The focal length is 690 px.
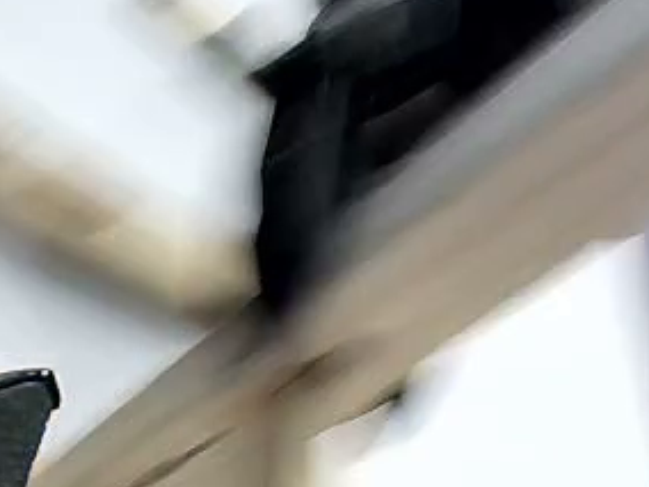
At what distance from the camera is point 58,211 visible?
0.29m

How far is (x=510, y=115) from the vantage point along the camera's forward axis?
12.2cm

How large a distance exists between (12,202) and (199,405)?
6.99 inches

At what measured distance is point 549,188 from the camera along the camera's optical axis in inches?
4.65

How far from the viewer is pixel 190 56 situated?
44.5cm

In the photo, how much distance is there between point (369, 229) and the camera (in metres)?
0.13

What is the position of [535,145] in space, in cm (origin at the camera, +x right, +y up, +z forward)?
(3.5, 1.6, 11.5)

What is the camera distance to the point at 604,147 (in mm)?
114

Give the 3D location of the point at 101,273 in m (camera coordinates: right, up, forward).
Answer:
(-0.095, -0.014, 0.307)

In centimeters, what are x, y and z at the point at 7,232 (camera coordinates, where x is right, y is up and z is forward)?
(-12.6, 0.3, 29.4)

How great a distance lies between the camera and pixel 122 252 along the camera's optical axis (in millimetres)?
302

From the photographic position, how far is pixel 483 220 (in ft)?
0.40

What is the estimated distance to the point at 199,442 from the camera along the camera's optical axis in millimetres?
152
